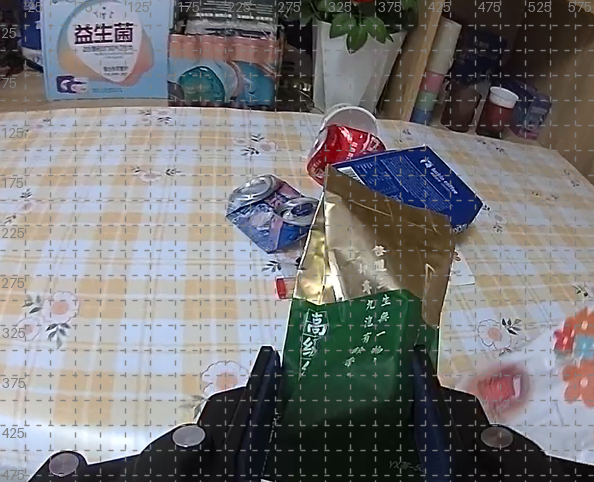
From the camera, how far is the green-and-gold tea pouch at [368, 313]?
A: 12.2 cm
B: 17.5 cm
A
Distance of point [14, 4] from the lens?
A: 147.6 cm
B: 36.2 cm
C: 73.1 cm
C
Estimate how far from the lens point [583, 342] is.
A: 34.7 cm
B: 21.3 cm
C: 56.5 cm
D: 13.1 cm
B
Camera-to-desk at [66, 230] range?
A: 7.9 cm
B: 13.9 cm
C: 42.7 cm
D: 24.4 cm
C
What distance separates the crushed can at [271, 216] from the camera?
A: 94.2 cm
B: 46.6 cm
B
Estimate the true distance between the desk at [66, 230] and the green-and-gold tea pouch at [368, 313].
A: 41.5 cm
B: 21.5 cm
A
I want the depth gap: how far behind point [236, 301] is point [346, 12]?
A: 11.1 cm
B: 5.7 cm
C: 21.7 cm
C
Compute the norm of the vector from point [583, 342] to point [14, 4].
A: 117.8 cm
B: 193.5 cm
A
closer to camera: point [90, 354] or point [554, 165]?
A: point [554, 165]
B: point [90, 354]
B
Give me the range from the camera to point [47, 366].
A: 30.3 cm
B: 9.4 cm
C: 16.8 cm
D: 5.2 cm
A
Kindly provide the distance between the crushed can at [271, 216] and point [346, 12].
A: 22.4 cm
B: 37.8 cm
B
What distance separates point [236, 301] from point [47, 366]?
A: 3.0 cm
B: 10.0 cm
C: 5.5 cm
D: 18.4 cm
D
